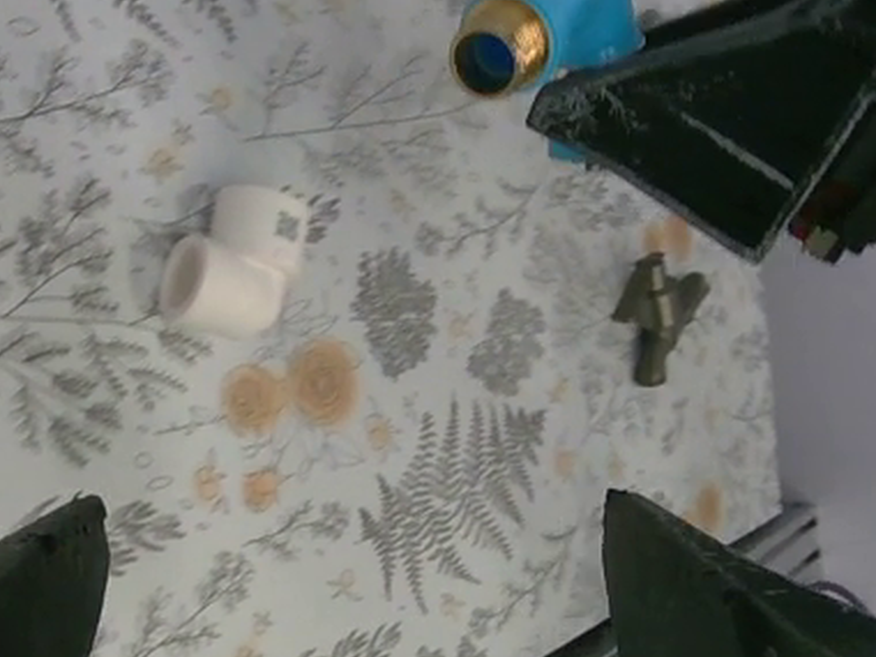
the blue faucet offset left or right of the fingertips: 1.9 inches to the right.
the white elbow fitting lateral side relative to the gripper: Left.
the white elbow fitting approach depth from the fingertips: 6.6 inches.
